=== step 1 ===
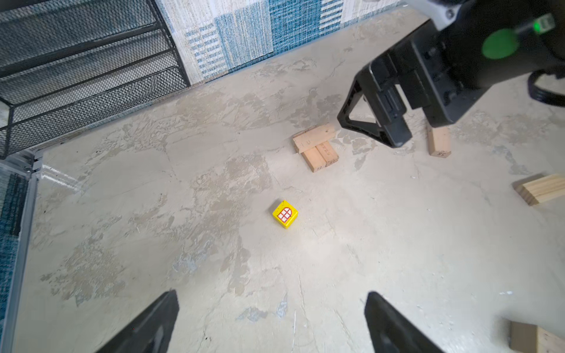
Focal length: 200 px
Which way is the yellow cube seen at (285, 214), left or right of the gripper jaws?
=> Right
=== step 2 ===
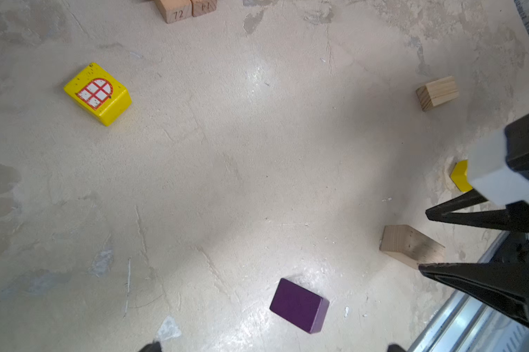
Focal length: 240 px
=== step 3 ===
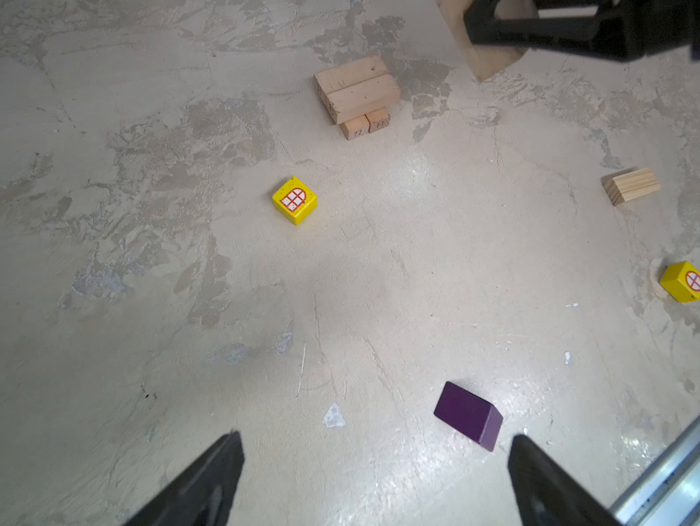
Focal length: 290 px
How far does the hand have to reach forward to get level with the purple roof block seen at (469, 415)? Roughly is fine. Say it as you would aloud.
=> Nine centimetres
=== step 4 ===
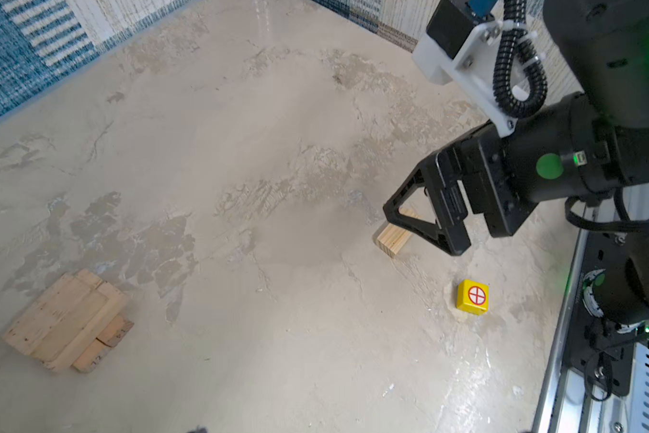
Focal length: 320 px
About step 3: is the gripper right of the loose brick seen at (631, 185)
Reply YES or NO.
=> NO
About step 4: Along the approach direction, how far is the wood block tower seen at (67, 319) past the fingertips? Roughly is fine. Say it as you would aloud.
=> Fifteen centimetres
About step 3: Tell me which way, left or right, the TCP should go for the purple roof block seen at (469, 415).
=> Right
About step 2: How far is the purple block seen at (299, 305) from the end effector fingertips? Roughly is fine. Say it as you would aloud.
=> Twelve centimetres
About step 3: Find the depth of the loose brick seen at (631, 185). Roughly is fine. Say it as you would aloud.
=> Thirty-four centimetres
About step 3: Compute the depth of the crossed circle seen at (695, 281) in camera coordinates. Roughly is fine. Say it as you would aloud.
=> Thirty-one centimetres
